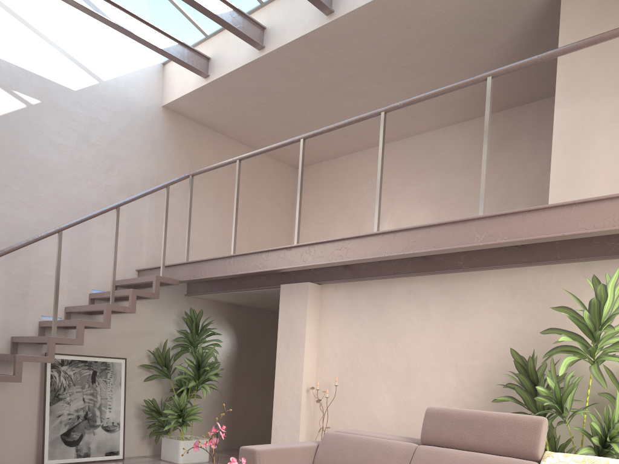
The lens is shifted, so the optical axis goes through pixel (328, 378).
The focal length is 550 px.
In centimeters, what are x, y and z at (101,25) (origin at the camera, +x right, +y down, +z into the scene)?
(-251, -390, 605)

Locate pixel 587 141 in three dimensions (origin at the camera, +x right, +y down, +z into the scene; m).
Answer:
(1.89, -1.73, 4.00)

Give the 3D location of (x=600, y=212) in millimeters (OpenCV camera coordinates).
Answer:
(1576, -961, 3170)

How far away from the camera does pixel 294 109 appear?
21.4ft

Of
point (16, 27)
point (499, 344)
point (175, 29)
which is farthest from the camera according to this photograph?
point (175, 29)

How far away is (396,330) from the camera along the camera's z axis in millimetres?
4916

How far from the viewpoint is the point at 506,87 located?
5.77m

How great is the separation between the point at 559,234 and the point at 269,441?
5767mm

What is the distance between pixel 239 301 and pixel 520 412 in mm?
4450

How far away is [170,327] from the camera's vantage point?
22.6ft

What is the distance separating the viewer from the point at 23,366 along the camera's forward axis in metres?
5.62

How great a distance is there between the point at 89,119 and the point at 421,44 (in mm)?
3607

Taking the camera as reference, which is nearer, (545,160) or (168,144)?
(545,160)

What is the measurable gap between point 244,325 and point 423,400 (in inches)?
150

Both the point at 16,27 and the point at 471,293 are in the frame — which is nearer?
the point at 471,293

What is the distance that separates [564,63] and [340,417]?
343 cm

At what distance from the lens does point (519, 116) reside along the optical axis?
6.13 m

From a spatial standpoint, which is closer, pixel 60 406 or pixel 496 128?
pixel 60 406

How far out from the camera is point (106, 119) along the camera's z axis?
6.14 m

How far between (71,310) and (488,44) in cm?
487

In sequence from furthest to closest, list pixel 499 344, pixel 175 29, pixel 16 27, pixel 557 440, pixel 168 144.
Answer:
pixel 168 144 → pixel 175 29 → pixel 16 27 → pixel 499 344 → pixel 557 440

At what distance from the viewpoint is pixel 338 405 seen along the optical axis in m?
5.32

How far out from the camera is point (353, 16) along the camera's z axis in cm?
478
